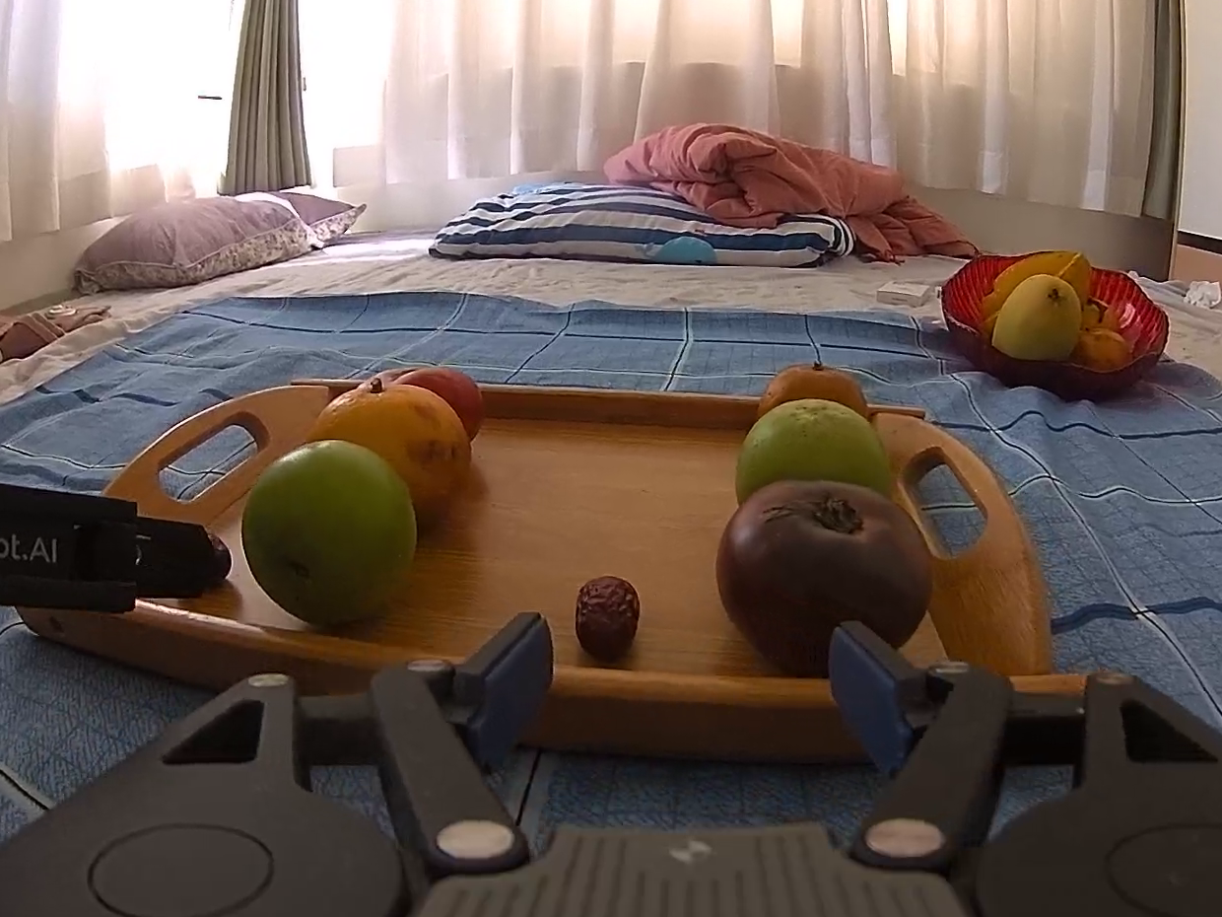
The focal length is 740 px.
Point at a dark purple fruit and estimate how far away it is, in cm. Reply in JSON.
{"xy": [813, 560], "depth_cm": 19.7}
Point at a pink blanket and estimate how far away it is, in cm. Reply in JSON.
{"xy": [742, 176], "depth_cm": 114.0}
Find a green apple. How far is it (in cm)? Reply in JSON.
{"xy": [326, 520], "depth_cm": 20.1}
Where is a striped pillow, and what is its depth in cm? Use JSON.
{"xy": [562, 221], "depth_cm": 115.9}
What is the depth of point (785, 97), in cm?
157.6
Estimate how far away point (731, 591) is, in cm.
20.8
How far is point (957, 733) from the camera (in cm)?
7.4
